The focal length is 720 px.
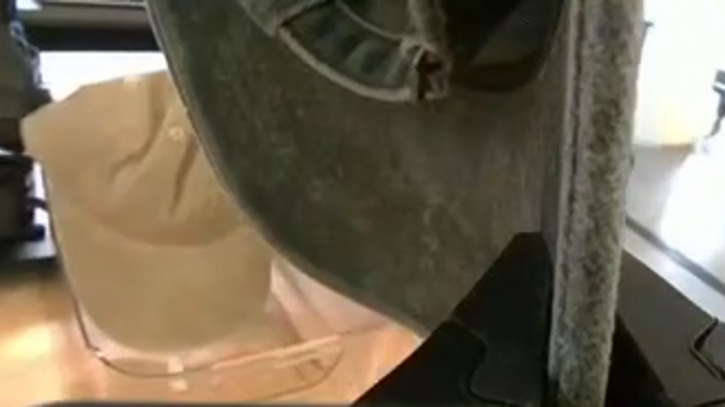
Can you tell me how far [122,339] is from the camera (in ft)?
1.729

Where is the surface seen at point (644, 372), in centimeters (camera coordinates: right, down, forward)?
(2.6, 1.6, 6.4)

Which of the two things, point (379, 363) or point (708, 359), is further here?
point (379, 363)

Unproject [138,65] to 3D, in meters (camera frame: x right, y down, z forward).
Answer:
(-0.302, -0.192, 1.036)

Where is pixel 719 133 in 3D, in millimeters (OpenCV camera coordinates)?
(2001, -380, 3739)

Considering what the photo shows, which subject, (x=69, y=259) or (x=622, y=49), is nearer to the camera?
(x=622, y=49)

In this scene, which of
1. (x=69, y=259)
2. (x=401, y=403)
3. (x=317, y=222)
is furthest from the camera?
(x=69, y=259)

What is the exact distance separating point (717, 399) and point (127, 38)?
1.037 meters

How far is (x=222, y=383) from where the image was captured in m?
0.529

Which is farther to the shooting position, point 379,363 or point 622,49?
point 379,363

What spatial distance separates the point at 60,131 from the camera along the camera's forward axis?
20.18 inches

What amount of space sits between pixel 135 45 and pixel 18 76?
1.682ft

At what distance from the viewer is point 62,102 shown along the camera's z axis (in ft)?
1.693

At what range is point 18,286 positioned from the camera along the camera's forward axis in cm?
59.2

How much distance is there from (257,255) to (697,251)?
244.8 centimetres

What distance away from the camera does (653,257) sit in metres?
2.514

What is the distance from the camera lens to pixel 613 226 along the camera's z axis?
67 millimetres

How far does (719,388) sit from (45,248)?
60.4cm

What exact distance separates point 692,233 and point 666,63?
0.903 m

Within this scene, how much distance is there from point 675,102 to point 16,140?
3298mm

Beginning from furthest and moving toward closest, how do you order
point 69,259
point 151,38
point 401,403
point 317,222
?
point 151,38 > point 69,259 > point 317,222 > point 401,403

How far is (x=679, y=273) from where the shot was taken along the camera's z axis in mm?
2442

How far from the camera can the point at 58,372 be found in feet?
1.710
